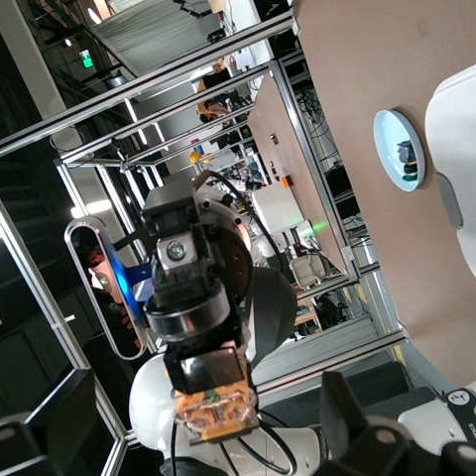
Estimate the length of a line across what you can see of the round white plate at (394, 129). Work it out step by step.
Physical size ~ 17.6 cm
Edge pixels: (384, 110), (415, 188)
Size in pixels = sqrt((415 - 384)**2 + (188 - 110)**2) = 84 px
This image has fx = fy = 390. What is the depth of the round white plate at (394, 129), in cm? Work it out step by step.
Depth = focal length * physical size / size in pixels = 390 * 17.6 / 84 = 81.7 cm
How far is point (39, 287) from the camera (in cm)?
136.7
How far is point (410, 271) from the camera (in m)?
1.092
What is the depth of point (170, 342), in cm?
16.7
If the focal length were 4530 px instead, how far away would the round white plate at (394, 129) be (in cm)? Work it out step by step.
Depth = focal length * physical size / size in pixels = 4530 * 17.6 / 84 = 949.1 cm
